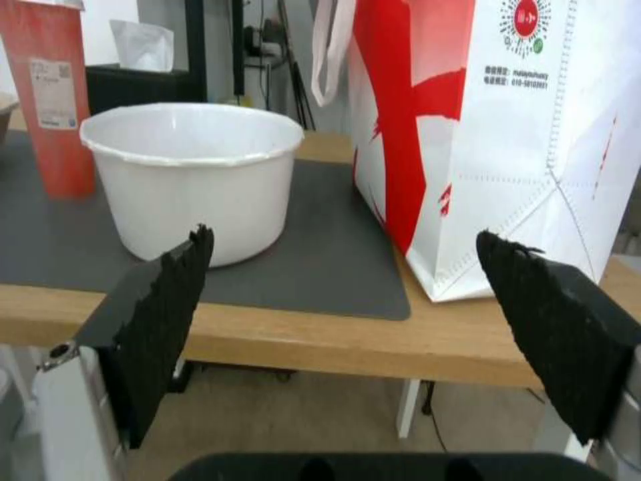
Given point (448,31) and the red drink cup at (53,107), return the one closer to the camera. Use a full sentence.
Of point (448,31) and the red drink cup at (53,107), the shallower in depth is point (448,31).
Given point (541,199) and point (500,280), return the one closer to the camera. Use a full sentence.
Of point (541,199) and point (500,280), the shallower in depth is point (500,280).
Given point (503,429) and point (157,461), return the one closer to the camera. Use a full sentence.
Of point (503,429) and point (157,461), the shallower in depth is point (157,461).
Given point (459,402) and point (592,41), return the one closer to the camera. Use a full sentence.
Of point (459,402) and point (592,41), the shallower in depth is point (592,41).
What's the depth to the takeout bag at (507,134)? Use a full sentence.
The range from the camera to the takeout bag at (507,134) is 269 millimetres.
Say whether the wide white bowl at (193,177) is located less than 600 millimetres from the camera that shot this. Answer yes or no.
Yes.
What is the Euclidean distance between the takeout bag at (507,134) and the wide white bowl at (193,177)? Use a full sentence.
The 3D distance between the takeout bag at (507,134) and the wide white bowl at (193,177) comes to 265 millimetres.
